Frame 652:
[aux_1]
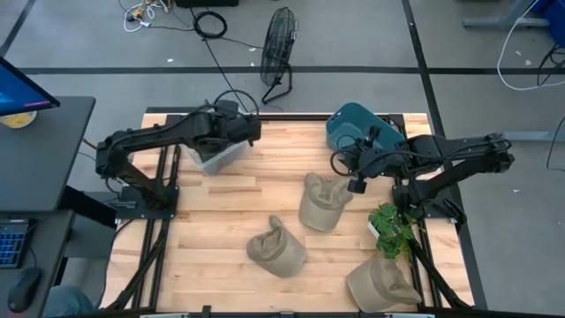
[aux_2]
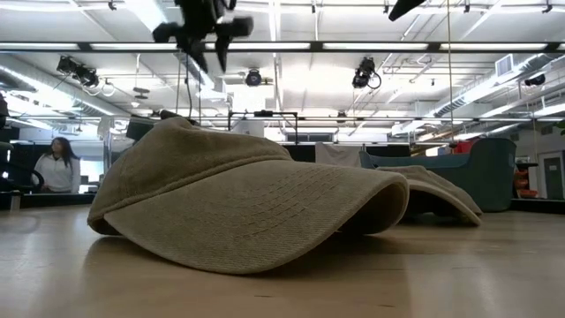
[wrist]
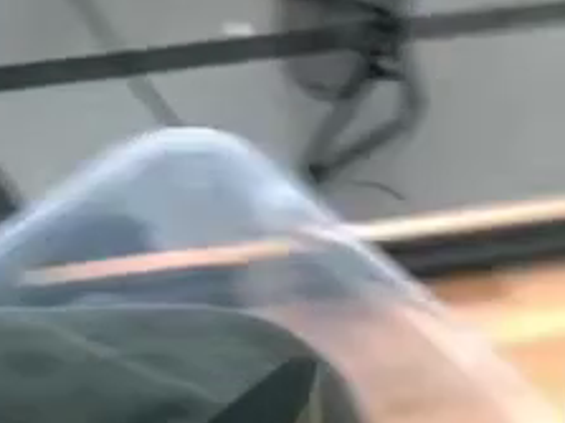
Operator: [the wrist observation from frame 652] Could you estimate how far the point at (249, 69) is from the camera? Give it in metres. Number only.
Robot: 1.70
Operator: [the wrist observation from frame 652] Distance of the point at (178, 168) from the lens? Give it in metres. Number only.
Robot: 0.30
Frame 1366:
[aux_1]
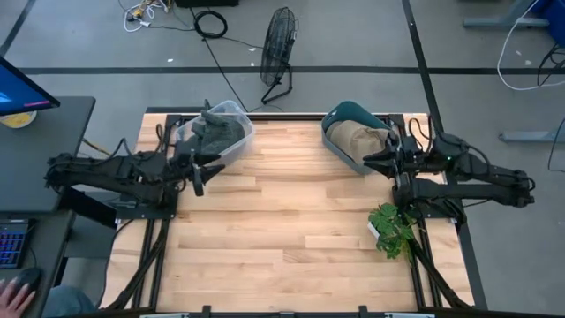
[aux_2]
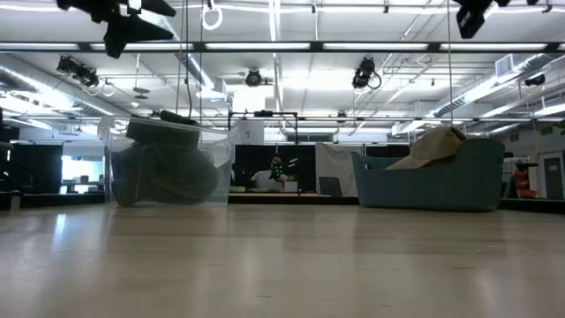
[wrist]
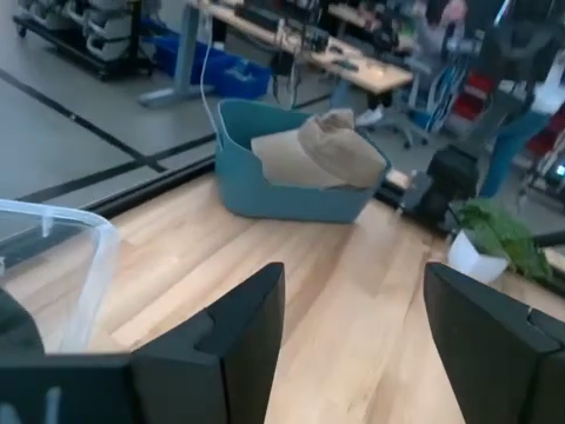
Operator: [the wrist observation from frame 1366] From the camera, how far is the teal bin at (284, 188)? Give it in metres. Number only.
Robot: 0.56
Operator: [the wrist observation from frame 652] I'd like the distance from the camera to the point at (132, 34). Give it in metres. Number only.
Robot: 1.78
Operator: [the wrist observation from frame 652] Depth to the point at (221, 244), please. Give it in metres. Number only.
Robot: 0.30
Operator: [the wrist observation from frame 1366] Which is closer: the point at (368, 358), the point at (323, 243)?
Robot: point at (368, 358)
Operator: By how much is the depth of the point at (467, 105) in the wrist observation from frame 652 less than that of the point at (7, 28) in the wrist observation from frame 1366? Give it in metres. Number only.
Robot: 1.71
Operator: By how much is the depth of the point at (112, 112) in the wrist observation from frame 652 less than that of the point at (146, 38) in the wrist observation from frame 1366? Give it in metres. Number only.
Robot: 1.55
